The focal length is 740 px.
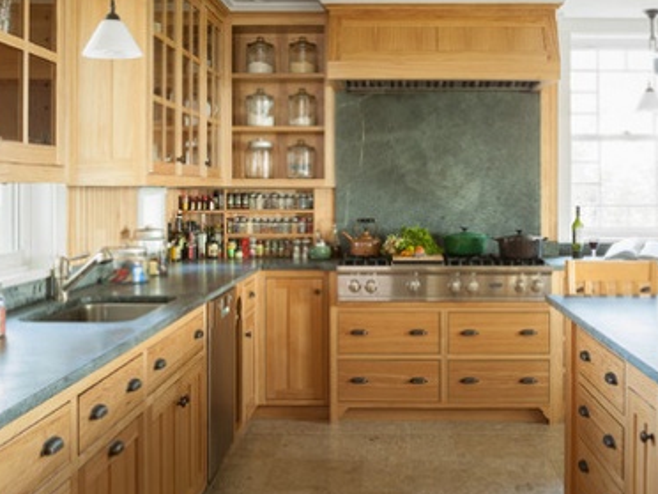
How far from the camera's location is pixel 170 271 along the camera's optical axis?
4115mm

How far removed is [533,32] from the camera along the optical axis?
177 inches

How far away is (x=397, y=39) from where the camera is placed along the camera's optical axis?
14.9 ft

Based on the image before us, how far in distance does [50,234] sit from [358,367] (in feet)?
6.31

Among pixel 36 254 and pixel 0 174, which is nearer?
pixel 0 174

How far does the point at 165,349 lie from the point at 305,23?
289 cm

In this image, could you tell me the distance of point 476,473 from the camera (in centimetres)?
363

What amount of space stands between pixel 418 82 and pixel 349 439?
7.37 ft

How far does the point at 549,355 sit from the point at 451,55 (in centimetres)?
192

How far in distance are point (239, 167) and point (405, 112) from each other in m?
1.20

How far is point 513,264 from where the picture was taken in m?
4.41

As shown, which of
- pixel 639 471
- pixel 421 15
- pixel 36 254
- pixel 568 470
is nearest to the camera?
pixel 639 471

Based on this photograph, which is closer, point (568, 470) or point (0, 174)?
point (0, 174)

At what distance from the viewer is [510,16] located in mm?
4507

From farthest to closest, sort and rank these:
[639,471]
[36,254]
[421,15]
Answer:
[421,15], [36,254], [639,471]

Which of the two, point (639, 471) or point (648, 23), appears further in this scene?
point (648, 23)

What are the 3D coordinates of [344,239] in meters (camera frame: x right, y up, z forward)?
(0.11, 0.05, 5.00)

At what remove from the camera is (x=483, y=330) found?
4.35 m

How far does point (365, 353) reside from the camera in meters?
4.42

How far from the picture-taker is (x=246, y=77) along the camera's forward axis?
492cm

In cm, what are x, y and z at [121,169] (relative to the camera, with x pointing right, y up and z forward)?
(-92, 35, 335)

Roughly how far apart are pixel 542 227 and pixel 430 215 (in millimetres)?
775

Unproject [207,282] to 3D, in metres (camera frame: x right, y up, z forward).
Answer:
(-0.58, -0.17, 3.63)
